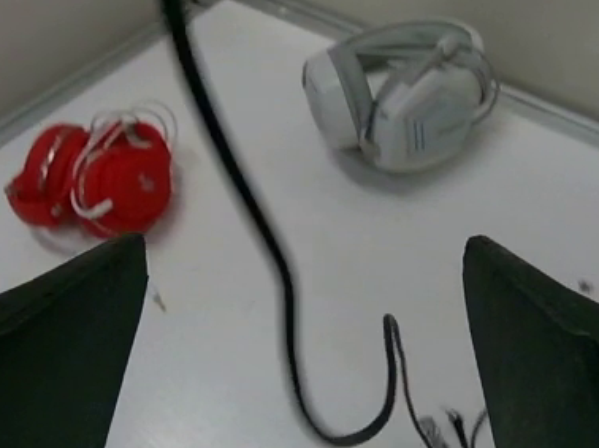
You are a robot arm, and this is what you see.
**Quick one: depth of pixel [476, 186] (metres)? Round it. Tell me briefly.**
The estimated depth of pixel [476, 186] from the camera is 0.56 m.

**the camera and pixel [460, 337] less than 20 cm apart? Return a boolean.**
False

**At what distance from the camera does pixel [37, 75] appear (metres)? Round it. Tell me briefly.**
Measured from the camera, pixel [37, 75] is 0.77 m away.

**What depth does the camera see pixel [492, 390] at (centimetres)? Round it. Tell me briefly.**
The distance from the camera to pixel [492, 390] is 13 cm.

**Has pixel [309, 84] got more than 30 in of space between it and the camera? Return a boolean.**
False

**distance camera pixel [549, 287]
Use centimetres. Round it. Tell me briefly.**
Pixel [549, 287] lies at roughly 11 cm from the camera.

